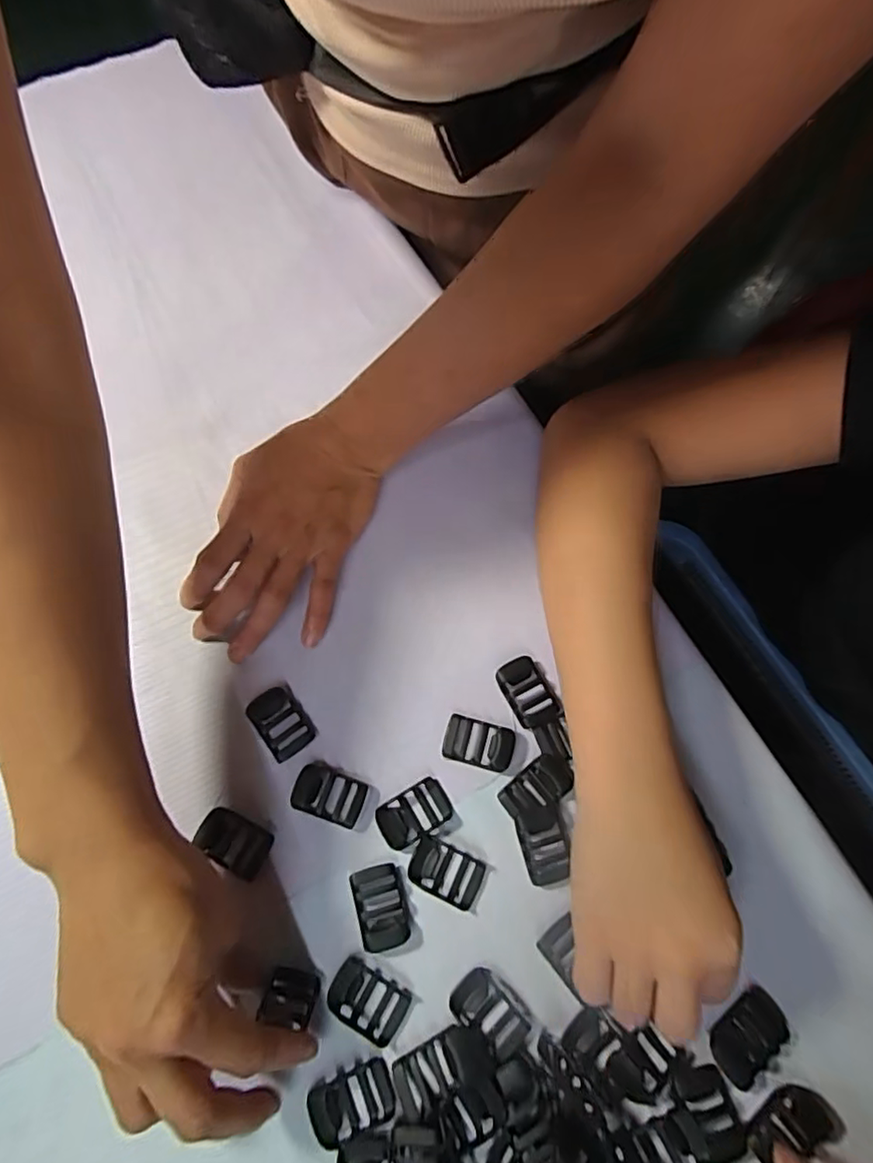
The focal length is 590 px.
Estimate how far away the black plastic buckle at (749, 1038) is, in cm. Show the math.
Opposite edges: (778, 1004), (720, 1069)
Real size ~ 4.3 cm
Size in the image = sqrt((778 - 720)**2 + (1069 - 1004)**2) = 87 px
Distance = focal length * real size / size in the image = 590 * 4.3 / 87 = 29.2 cm
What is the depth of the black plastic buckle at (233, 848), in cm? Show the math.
Opposite edges: (201, 822), (266, 864)
Real size ~ 4.0 cm
Size in the image = sqrt((266 - 201)**2 + (864 - 822)**2) = 77 px
Distance = focal length * real size / size in the image = 590 * 4.0 / 77 = 30.6 cm
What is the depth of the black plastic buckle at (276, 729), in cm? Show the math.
Opposite edges: (261, 692), (301, 751)
Real size ~ 4.0 cm
Size in the image = sqrt((301 - 261)**2 + (751 - 692)**2) = 71 px
Distance = focal length * real size / size in the image = 590 * 4.0 / 71 = 33.2 cm
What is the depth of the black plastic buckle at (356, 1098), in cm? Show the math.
Opposite edges: (311, 1124), (391, 1082)
Real size ~ 4.3 cm
Size in the image = sqrt((391 - 311)**2 + (1124 - 1082)**2) = 90 px
Distance = focal length * real size / size in the image = 590 * 4.3 / 90 = 28.2 cm
